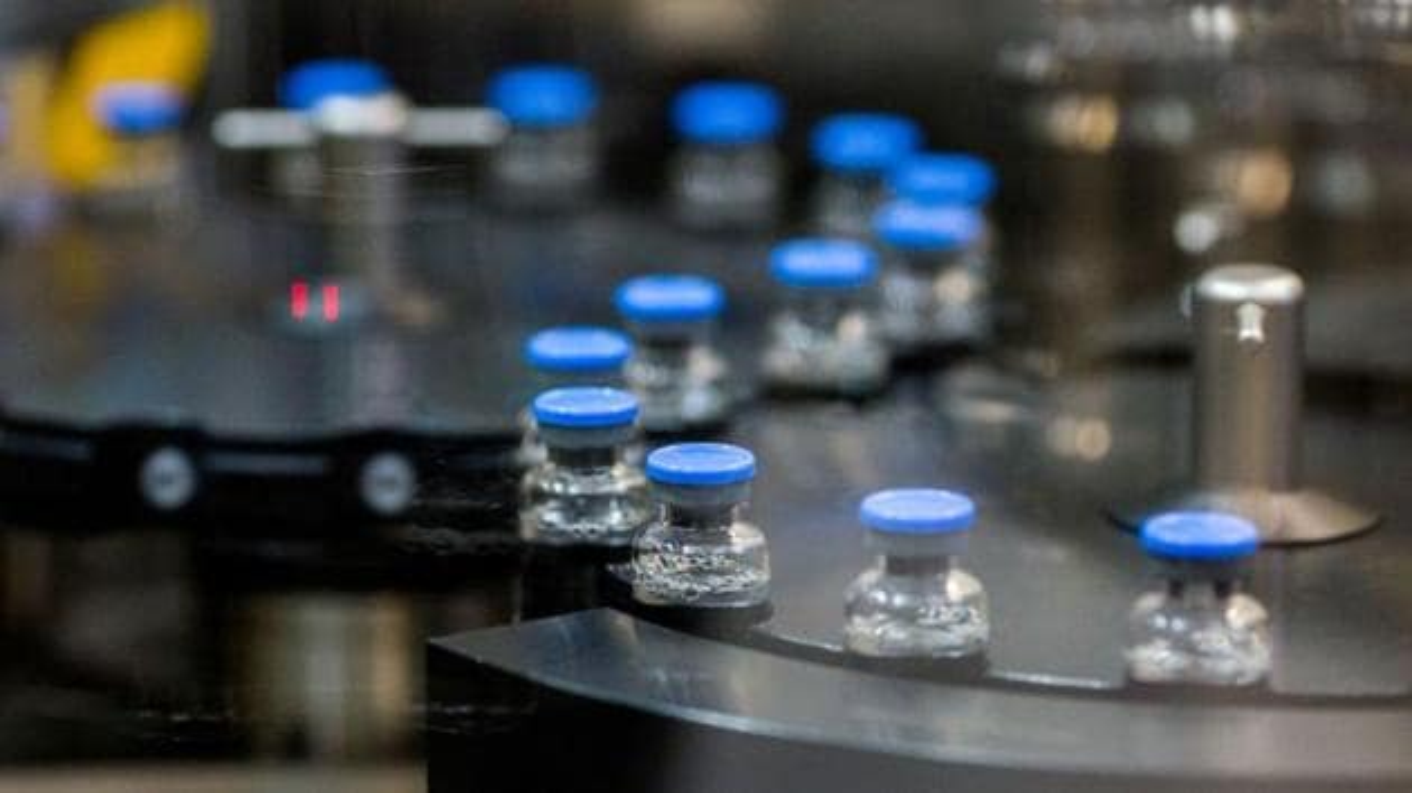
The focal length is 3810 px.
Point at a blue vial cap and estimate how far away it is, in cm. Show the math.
Location: (917, 511)
Endpoints: (859, 511), (973, 511)
Apparent size = 973 - 859 = 114 px
Physical size ≈ 2.1 cm
Distance = focal length · physical size / apparent size = 3810 · 2.1 / 114 = 70.2 cm
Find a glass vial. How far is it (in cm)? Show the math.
Location: (1200, 605)
Endpoints: (1197, 684), (1200, 511)
Apparent size = √((1200 - 1197)² + (684 - 511)²) = 173 px
Physical size ≈ 3.1 cm
Distance = focal length · physical size / apparent size = 3810 · 3.1 / 173 = 68.3 cm
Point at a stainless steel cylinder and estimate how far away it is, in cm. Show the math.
Location: (1253, 413)
Endpoints: (1238, 265), (1267, 543)
Apparent size = √((1267 - 1238)² + (543 - 265)²) = 280 px
Physical size ≈ 5.6 cm
Distance = focal length · physical size / apparent size = 3810 · 5.6 / 280 = 76.2 cm
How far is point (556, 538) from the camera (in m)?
0.74
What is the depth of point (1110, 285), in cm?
100.7
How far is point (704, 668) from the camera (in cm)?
68.2
